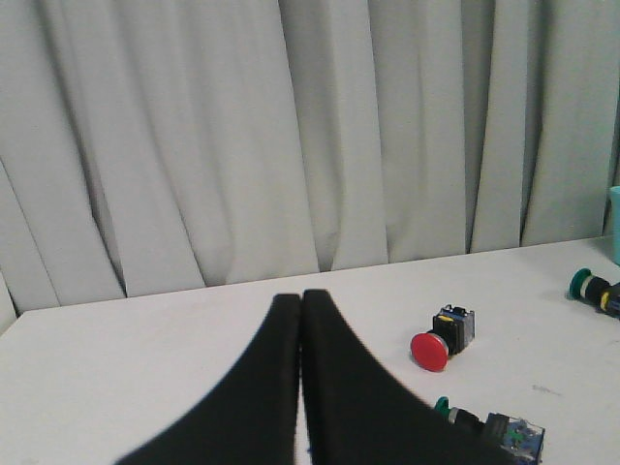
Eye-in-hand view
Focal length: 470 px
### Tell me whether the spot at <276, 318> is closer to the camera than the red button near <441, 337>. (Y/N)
Y

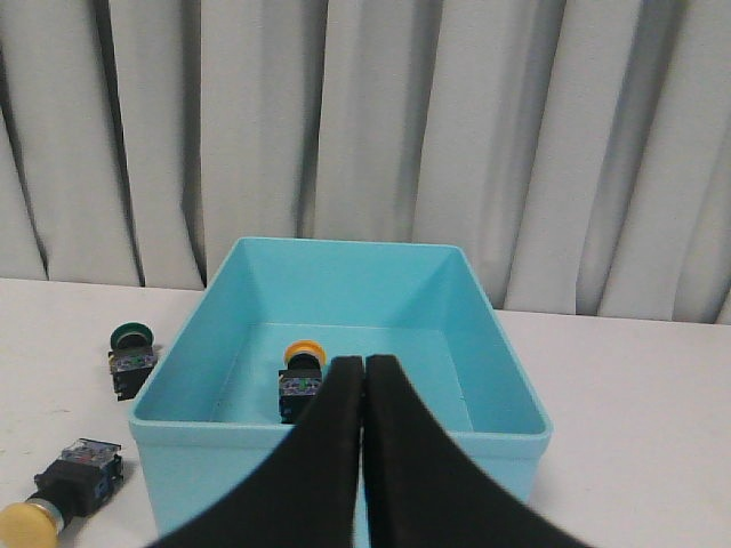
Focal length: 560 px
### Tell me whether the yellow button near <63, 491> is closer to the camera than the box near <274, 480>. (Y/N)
N

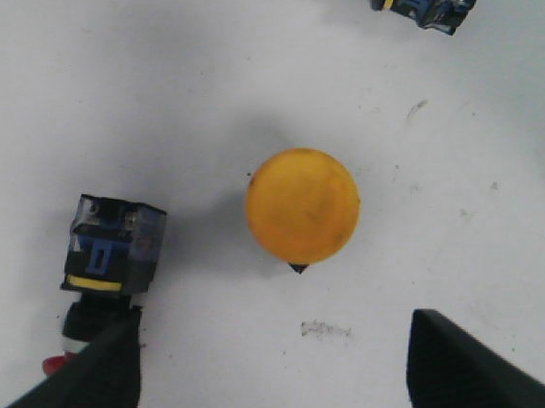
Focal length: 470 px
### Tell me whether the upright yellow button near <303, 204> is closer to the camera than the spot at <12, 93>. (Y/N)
Y

